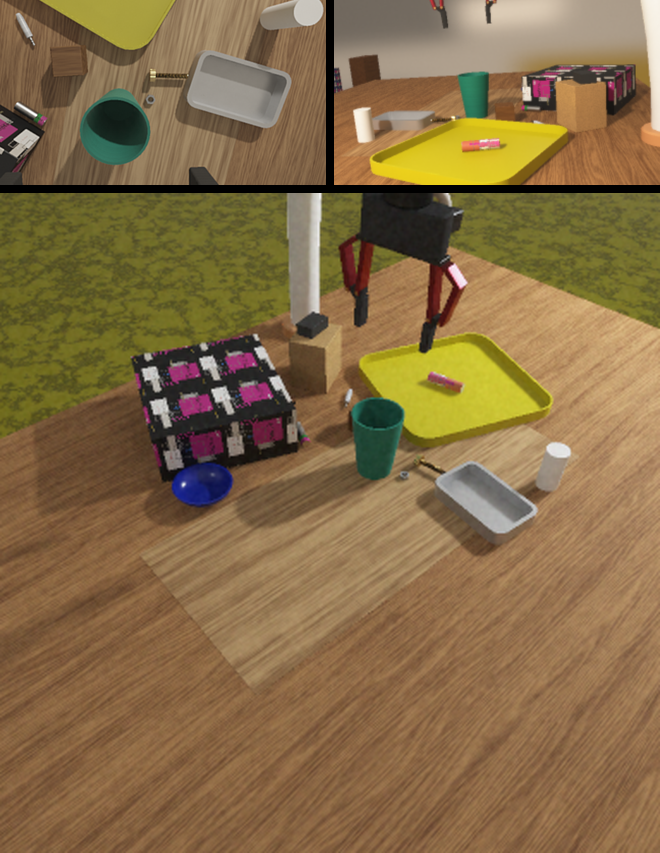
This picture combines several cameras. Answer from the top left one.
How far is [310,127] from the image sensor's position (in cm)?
38.8

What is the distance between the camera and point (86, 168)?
0.344 metres

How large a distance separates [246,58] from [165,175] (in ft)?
0.719

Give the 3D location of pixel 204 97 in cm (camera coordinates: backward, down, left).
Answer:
(-34.7, 0.7, -5.9)

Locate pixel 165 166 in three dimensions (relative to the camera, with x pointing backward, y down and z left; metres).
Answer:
(-0.364, 0.116, 0.000)

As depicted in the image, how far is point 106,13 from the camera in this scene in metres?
0.296

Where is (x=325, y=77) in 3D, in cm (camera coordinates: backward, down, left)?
(-37.4, -2.5, -23.8)

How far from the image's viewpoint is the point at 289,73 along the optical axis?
36.3cm

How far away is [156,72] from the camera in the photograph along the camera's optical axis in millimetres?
329

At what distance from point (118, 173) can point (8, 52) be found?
25.6cm

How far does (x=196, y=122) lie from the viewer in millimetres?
356

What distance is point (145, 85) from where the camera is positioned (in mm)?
331

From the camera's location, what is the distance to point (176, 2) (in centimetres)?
31.3

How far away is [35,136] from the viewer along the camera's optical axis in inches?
11.57
